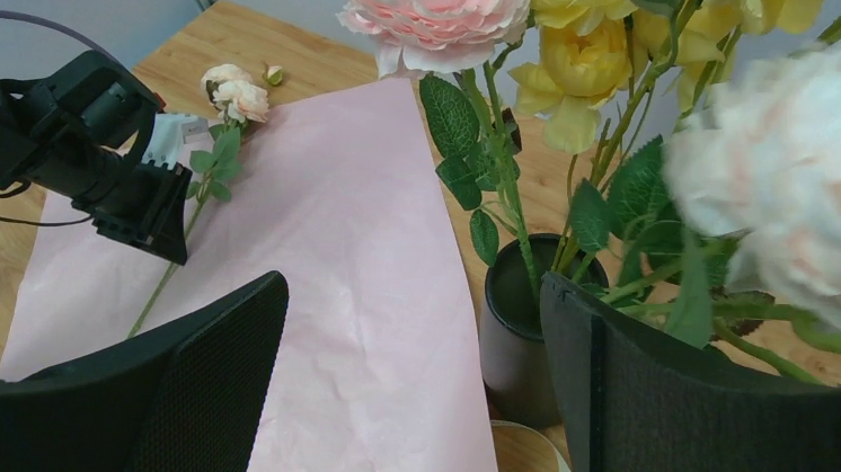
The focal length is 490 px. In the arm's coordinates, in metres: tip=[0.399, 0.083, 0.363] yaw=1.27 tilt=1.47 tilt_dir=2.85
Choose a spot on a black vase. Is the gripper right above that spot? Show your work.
Black vase: at (515, 370)
Where the gripper would land: (462, 460)
Error right in the picture ≈ 0.043 m
Error up in the picture ≈ 0.034 m
Picture right, in the arm's axes = (cos(yaw), sin(yaw)) = (cos(1.27), sin(1.27)) = (0.296, 0.955)
Picture up, in the arm's axes = (-sin(yaw), cos(yaw)) = (-0.955, 0.296)
Move = error right * picture right + error up * picture up = 0.043 * (0.296, 0.955) + 0.034 * (-0.955, 0.296) = (-0.020, 0.051) m
New position = tip + move = (0.399, 0.083) + (-0.020, 0.051) = (0.379, 0.134) m
Distance to move = sqrt((-0.020)^2 + 0.051^2) = 0.055 m
Lined up (within 0.02 m)? 0.055 >= 0.02, so no
